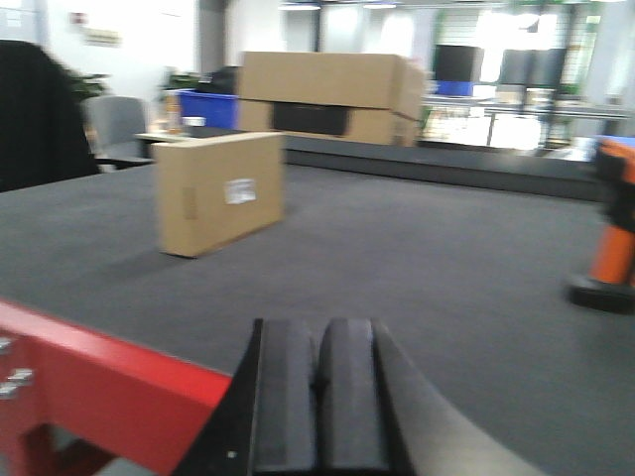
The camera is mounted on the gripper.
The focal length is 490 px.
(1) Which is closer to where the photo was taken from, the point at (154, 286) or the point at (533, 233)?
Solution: point at (154, 286)
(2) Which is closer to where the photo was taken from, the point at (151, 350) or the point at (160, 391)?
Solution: point at (160, 391)
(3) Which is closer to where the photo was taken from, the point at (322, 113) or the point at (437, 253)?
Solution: point at (437, 253)
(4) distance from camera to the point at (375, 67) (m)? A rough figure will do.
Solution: 1.23
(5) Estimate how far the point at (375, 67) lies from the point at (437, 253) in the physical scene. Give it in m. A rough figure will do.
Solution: 0.71
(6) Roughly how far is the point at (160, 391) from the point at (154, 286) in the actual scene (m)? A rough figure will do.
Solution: 0.20
